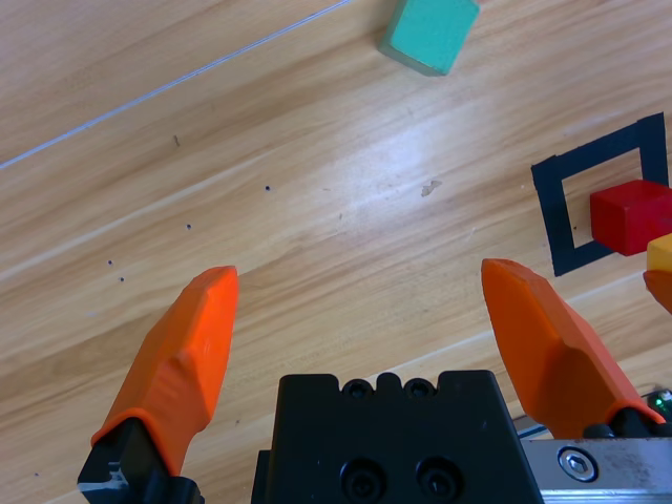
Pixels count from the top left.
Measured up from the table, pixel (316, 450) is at 0.253 meters.
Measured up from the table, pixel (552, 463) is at 0.255 meters.
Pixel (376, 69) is 0.000 meters above the table.
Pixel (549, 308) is 0.216 meters above the table.
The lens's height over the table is 0.303 meters.
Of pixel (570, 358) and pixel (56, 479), pixel (570, 358) is higher.
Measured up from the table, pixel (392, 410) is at 0.247 meters.
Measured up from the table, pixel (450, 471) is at 0.257 meters.
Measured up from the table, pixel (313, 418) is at 0.247 meters.
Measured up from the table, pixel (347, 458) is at 0.255 meters.
